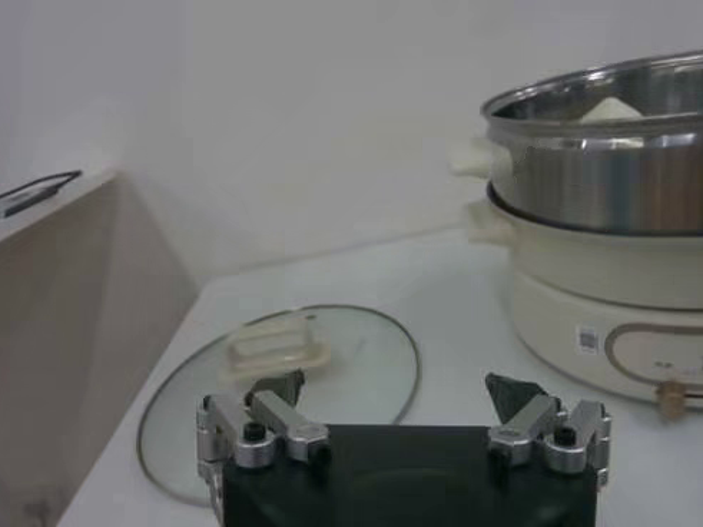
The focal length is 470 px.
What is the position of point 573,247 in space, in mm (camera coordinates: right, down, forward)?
(155, -12, 320)

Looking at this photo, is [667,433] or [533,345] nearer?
[667,433]

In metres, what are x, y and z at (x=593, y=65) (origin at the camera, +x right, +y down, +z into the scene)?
(0.335, -0.274, 0.630)

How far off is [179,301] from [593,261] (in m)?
0.687

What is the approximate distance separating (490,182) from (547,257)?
0.329 ft

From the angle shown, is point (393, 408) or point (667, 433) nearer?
point (667, 433)

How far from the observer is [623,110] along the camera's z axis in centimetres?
40.8

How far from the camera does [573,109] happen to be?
464 millimetres

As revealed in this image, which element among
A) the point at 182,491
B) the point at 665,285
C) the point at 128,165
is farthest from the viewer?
the point at 128,165

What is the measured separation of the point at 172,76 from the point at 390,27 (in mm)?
308

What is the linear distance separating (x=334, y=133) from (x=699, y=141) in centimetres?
51.1

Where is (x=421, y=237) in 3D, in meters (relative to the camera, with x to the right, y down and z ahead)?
(0.110, -0.041, 0.729)

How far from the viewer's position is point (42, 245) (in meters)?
0.784

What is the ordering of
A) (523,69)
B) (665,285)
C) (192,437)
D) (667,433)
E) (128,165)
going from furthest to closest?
1. (128,165)
2. (523,69)
3. (192,437)
4. (667,433)
5. (665,285)

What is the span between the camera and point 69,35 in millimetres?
652

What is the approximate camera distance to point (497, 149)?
35.2 centimetres

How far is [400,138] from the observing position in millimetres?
688

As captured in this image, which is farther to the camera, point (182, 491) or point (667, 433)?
point (182, 491)

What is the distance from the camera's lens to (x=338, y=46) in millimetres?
639

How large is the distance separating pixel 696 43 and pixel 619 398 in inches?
21.38

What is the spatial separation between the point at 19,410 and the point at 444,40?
1.010 metres

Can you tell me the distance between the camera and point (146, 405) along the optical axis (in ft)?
1.648

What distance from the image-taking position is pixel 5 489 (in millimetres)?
1041
